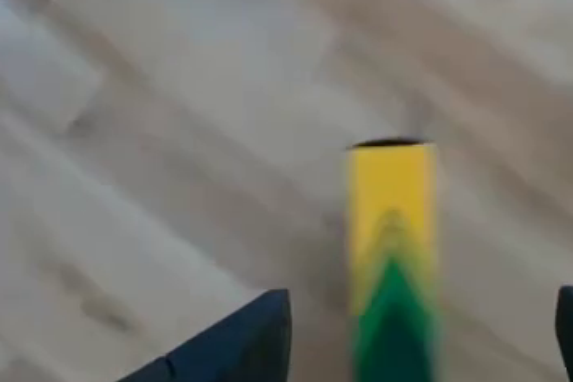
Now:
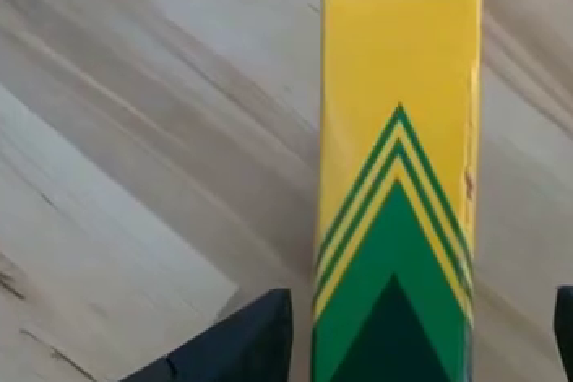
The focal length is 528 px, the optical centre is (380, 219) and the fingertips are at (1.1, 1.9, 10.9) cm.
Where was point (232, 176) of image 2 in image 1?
[277, 242]
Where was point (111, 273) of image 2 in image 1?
[194, 311]
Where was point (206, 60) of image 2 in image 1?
[256, 166]
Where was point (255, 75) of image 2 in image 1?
[289, 174]
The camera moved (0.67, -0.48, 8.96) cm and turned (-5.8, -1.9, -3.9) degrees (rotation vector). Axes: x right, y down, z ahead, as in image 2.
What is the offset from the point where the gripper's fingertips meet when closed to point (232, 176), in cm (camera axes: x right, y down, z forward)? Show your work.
Same point in image 1: (277, 242)
Lens distortion: small
Corrected for the turn = (277, 242) rotated by (5.8, 1.9, 3.9) degrees = (295, 182)
Shift in x = 295 - 232 = 63 px
Pixels from centre = 295 - 380 = -85 px
Depth = (focal length * move right - pixels from centre * move ahead) / shift = (528 * 0.67 - (-85) * 8.96) / 63 = (353.76 - (-761.6)) / 63 = 1115.36 / 63 = 17.7 cm
Right of the camera = (x - centre x) * depth / focal length = (232 - 380) * 17.7 / 528 = -5.0 cm
Down from the camera = (y - centre y) * depth / focal length = (176 - 219) * 17.7 / 528 = -1.4 cm
Offset = (right, down, depth) - fingertips = (-5.0, -1.4, 17.7) - (1.1, 1.9, 10.9) = (-6.1, -3.3, 6.8) cm
Between the fingers? no
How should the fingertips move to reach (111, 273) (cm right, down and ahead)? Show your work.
Same point in image 1: (194, 311)
Lens distortion: small
Corrected for the turn = (194, 311) rotated by (5.8, 1.9, 3.9) degrees = (212, 244)
Shift in x = 212 - 111 = 101 px
Pixels from centre = 212 - 380 = -168 px
Depth = (focal length * move right - pixels from centre * move ahead) / shift = (528 * 0.67 - (-168) * 8.96) / 101 = (353.76 - (-1505.28)) / 101 = 1859.04 / 101 = 18.4 cm
Right of the camera = (x - centre x) * depth / focal length = (111 - 380) * 18.4 / 528 = -9.4 cm
Down from the camera = (y - centre y) * depth / focal length = (273 - 219) * 18.4 / 528 = 1.9 cm
Offset = (right, down, depth) - fingertips = (-9.4, 1.9, 18.4) - (1.1, 1.9, 10.9) = (-10.5, 0.0, 7.5) cm
Between the fingers? no
